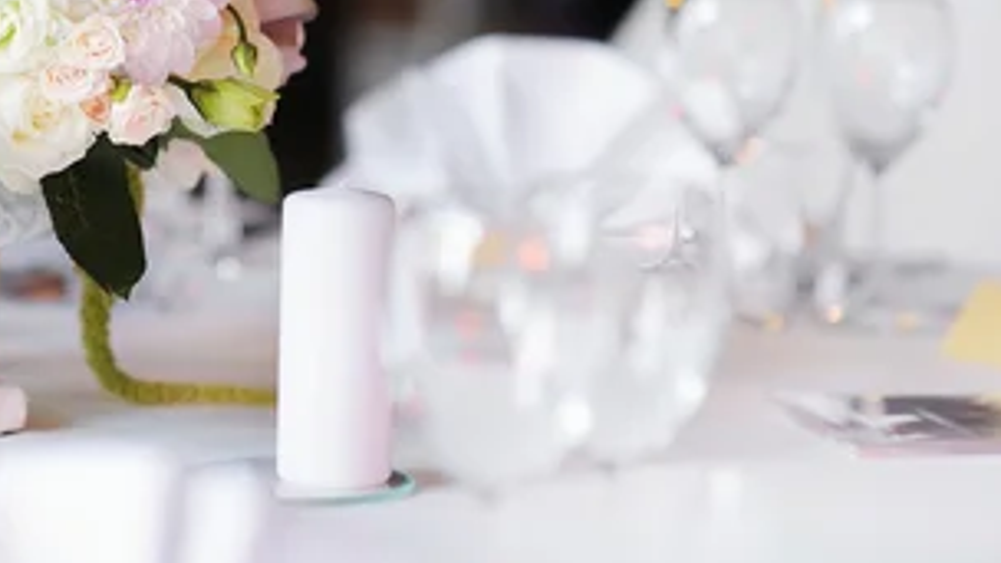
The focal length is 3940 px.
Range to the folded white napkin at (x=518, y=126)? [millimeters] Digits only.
2214
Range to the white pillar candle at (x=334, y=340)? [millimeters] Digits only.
1637
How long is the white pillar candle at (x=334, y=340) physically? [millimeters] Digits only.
126
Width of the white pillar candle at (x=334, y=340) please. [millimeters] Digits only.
42
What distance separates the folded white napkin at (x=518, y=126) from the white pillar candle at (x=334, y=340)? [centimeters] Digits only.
59.4
